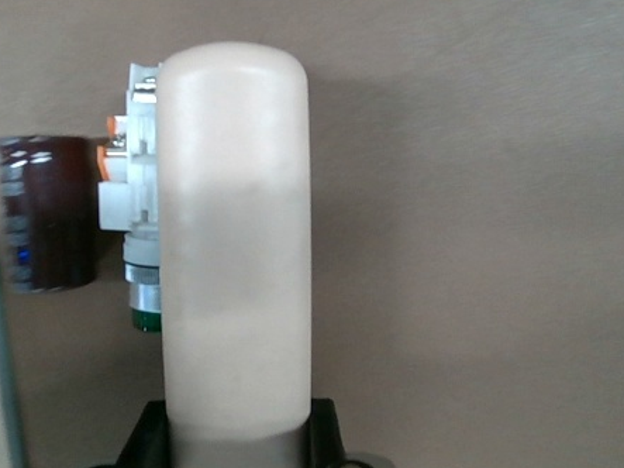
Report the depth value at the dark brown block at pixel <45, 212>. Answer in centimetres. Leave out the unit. 16.7
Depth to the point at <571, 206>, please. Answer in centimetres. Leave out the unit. 18.4
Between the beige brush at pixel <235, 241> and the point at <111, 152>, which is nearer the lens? beige brush at pixel <235, 241>
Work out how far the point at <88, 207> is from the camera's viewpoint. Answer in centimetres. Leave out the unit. 17.8
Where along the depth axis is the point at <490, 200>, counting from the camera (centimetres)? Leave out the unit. 18.5
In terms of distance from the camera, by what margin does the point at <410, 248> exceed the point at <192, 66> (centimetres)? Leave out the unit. 6.3
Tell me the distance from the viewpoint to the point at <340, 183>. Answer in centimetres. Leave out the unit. 18.7
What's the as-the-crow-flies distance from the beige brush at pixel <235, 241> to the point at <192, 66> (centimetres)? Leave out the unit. 4.2
